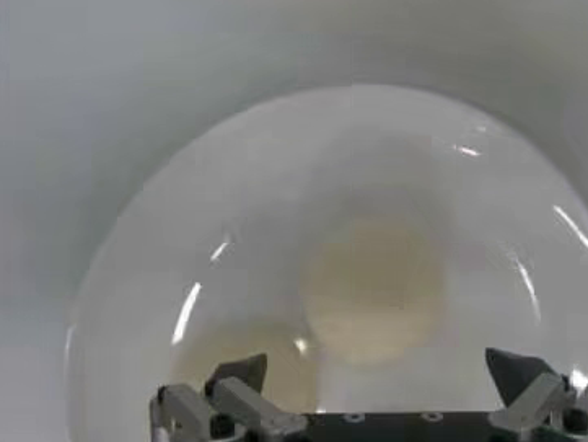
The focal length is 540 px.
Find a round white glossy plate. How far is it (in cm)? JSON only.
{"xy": [157, 289], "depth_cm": 27.6}
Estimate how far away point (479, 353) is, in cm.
32.0
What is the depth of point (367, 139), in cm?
29.0
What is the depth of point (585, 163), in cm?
33.4
